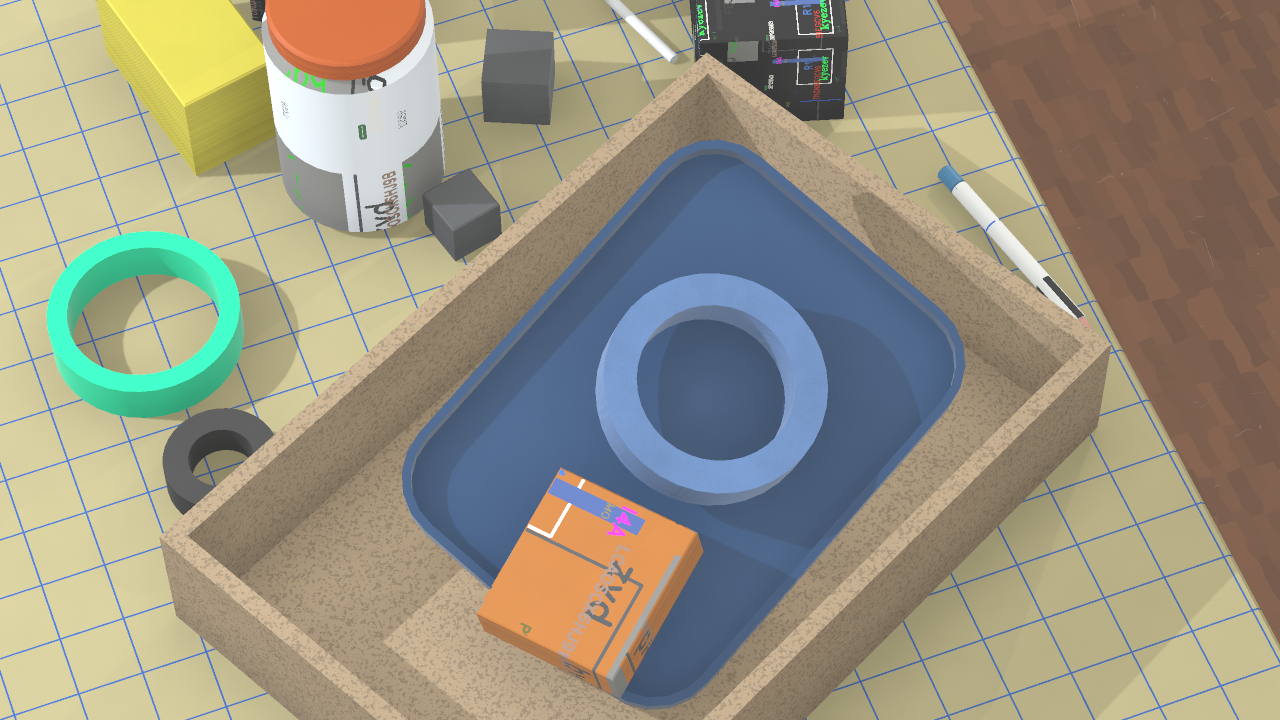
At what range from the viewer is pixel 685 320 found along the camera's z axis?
1.90m

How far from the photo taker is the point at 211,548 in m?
1.88

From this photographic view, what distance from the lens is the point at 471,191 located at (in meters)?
2.01

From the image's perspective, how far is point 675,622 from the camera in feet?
6.18

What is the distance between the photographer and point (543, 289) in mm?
1994

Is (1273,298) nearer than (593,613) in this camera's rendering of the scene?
No

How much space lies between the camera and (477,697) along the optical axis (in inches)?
74.17

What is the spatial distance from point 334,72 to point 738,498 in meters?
0.28

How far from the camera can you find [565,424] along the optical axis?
6.245 feet

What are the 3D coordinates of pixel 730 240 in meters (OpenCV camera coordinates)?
(0.044, -0.058, 1.922)

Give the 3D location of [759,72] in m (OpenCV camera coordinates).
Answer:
(0.061, -0.147, 2.031)

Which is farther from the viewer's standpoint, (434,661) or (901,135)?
(901,135)

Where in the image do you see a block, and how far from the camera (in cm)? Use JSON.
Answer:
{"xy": [193, 73], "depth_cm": 201.2}

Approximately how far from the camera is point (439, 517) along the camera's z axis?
189.4 cm

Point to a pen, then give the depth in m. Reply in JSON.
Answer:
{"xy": [1008, 242], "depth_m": 2.016}

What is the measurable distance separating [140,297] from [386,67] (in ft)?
0.63

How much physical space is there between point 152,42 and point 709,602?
0.42 metres

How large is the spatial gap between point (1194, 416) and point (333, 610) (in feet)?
3.10

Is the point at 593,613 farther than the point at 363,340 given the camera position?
No
